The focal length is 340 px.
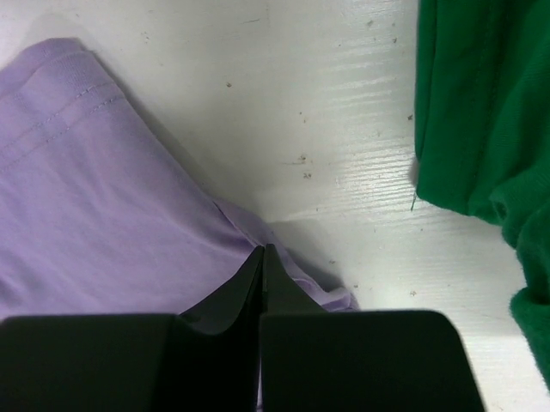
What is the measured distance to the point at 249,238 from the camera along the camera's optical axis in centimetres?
15.2

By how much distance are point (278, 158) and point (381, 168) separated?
43mm

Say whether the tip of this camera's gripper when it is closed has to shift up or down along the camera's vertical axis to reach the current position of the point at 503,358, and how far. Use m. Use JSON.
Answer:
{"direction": "down", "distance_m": 0.072}

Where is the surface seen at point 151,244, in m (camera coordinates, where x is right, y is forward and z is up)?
(-0.060, 0.163, -0.017)

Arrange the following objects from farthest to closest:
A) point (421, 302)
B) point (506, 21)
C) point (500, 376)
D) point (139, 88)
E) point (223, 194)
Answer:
point (500, 376)
point (421, 302)
point (223, 194)
point (139, 88)
point (506, 21)

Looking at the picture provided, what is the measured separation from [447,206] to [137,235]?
0.451 ft

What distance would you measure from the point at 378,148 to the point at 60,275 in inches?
6.83

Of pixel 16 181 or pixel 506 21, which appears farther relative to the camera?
pixel 16 181

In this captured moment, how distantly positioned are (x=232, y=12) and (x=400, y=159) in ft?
0.275

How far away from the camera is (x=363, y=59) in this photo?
119 millimetres

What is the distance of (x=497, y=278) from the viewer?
17.0 cm

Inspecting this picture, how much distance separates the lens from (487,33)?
105mm

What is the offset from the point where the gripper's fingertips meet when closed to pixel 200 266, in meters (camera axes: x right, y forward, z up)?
(-0.033, 0.020, -0.009)

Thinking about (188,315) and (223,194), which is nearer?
(188,315)

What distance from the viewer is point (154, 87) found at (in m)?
0.129

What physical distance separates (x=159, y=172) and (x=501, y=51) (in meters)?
0.128

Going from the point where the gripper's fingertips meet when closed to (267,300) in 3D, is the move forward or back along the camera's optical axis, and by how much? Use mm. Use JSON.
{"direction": "back", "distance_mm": 63}

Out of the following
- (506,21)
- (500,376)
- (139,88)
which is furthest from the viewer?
(500,376)

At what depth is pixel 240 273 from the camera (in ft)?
0.361

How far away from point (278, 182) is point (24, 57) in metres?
0.105

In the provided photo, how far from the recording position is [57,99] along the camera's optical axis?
125mm

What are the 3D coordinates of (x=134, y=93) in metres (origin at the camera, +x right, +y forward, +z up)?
(-0.055, 0.131, 0.045)

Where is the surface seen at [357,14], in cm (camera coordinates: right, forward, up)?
(2.7, 11.1, 6.5)

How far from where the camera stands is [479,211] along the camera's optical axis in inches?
4.85

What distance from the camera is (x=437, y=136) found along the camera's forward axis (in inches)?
4.96

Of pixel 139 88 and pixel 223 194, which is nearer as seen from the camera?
pixel 139 88

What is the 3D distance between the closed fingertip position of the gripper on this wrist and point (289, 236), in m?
0.019
